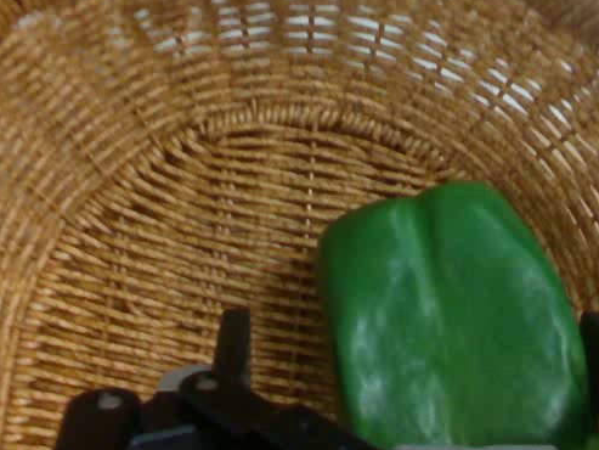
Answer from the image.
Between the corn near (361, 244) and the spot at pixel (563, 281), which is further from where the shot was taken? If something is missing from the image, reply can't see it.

can't see it

In this picture, how far from the camera is the green pepper near (453, 314) (cm)? Roughly is fine. If something is missing from the image, reply can't see it.

~18 cm.

Work out how far the spot at pixel (230, 302) is from the camera's viewpoint. Use cm. Roughly is fine.

~24 cm.

Which one is farther, camera-wise: the spot at pixel (482, 310) or the spot at pixel (595, 195)?

The spot at pixel (595, 195).

